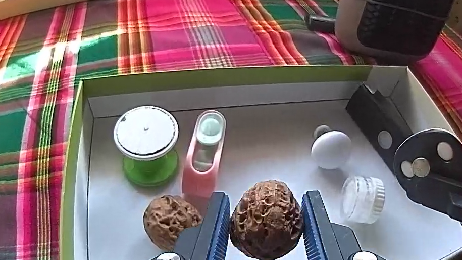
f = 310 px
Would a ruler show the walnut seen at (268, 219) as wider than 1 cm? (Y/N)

Y.

